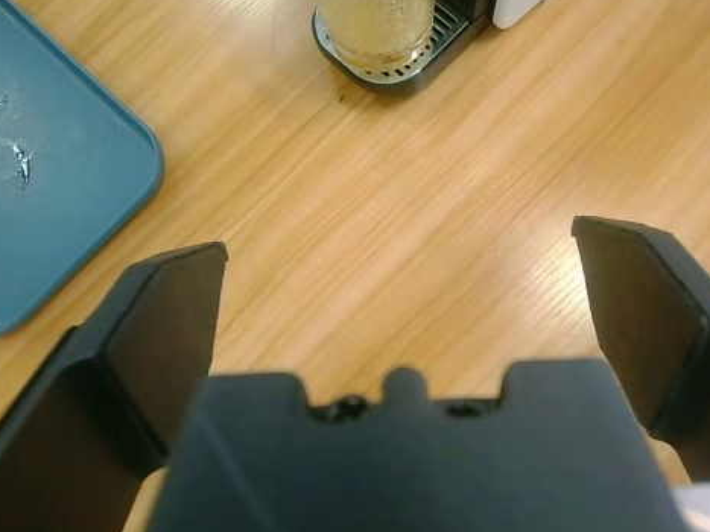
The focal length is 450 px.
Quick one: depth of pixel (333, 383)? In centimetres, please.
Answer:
Approximately 26.7 cm.
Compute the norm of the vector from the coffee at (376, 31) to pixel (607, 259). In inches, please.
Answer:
Approximately 7.5 in.
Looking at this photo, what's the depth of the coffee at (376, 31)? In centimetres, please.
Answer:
Approximately 24.0 cm.
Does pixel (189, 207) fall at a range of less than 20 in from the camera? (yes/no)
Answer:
Yes.
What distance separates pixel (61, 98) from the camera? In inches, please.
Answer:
Approximately 12.9 in.
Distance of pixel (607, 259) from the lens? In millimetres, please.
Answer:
Approximately 101 mm.
